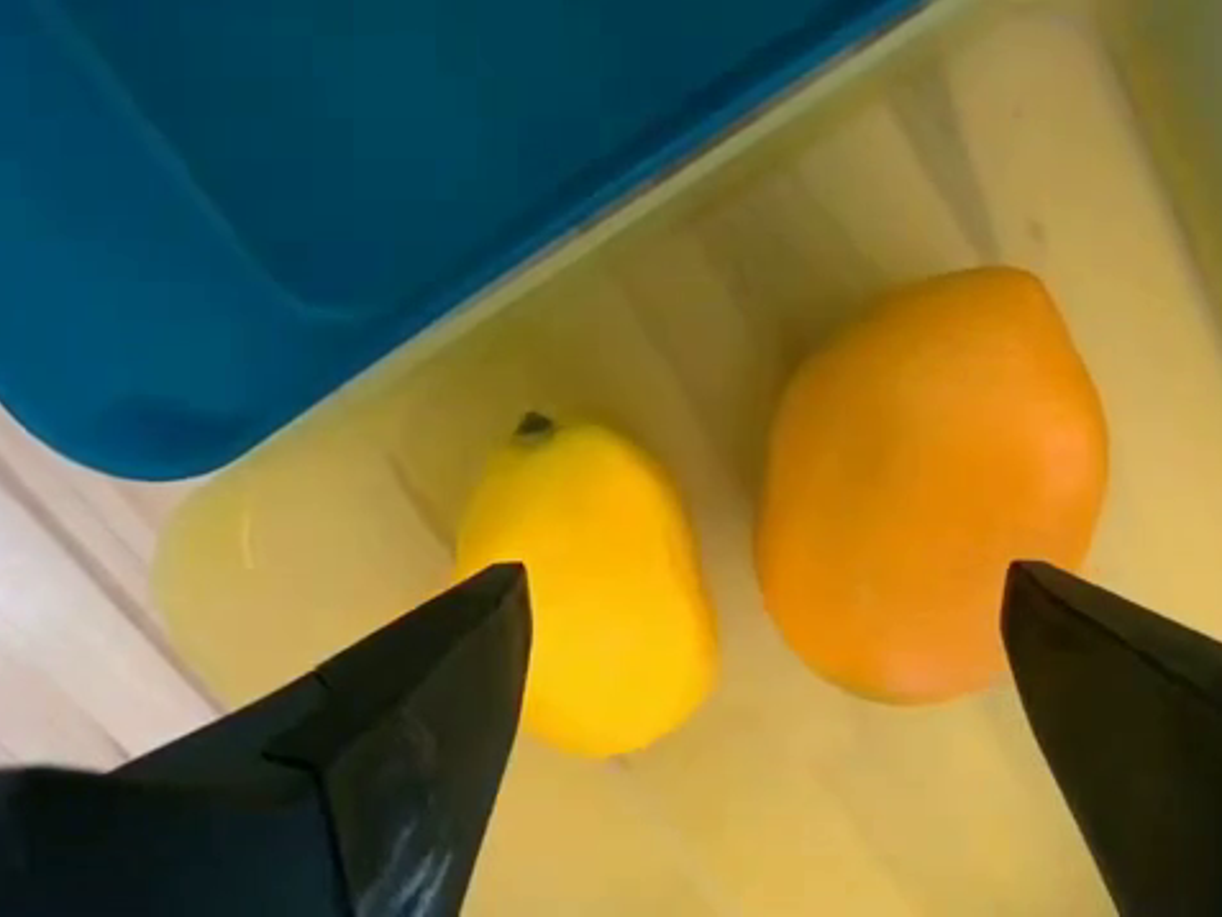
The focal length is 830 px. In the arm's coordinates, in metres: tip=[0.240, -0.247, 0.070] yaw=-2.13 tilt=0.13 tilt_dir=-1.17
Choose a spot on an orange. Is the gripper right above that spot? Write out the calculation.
Orange: at (933, 482)
Going straight down, the gripper lands at: (747, 538)
Offset right in the image ≈ 0.025 m
Offset up in the image ≈ 0.012 m
Image right, in the arm's axes = (cos(yaw), sin(yaw)) = (cos(-2.13), sin(-2.13)) = (-0.531, -0.848)
Image up, in the arm's axes = (-sin(yaw), cos(yaw)) = (0.848, -0.531)
Move = offset right · image right + offset up · image up = 0.025 · (-0.531, -0.848) + 0.012 · (0.848, -0.531) = (-0.003, -0.028) m
New position = tip + move = (0.240, -0.247) + (-0.003, -0.028) = (0.237, -0.275) m
Length of the move = √((-0.003)² + (-0.028)²) = 0.028 m
Lined up (within 0.02 m)? 0.028 ≥ 0.02, so no
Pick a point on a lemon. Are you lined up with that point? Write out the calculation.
Lemon: at (587, 585)
Going straight down, the gripper lands at: (747, 538)
Offset right in the image ≈ -0.027 m
Offset up in the image ≈ -0.010 m
Image right, in the arm's axes = (cos(yaw), sin(yaw)) = (cos(-2.13), sin(-2.13)) = (-0.531, -0.848)
Image up, in the arm's axes = (-sin(yaw), cos(yaw)) = (0.848, -0.531)
Move = offset right · image right + offset up · image up = -0.027 · (-0.531, -0.848) + (-0.010) · (0.848, -0.531) = (0.006, 0.028) m
New position = tip + move = (0.240, -0.247) + (0.006, 0.028) = (0.246, -0.219) m
Length of the move = √(0.006² + 0.028²) = 0.029 m
Lined up (within 0.02 m)? 0.029 ≥ 0.02, so no
